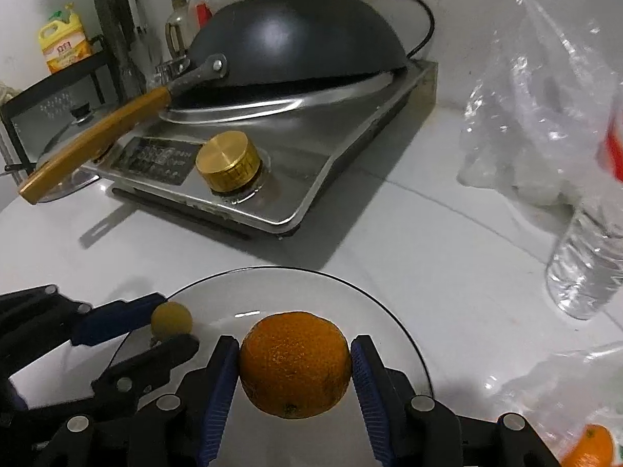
Find the depth of the steel cooker seen at <298, 170>. Measure in mm. Leave out the unit.
193
Which is further into the scene, the upturned black wok seen at <293, 42> or the brass knob seen at <227, 163>?
upturned black wok
For the log: distance between the brass knob seen at <227, 163> and the upturned black wok seen at <293, 42> in mm? Leave out the unit.
185
How wide is the brass knob seen at <227, 163>, so I know how far to open the claw in mm? Leave out the unit.
37
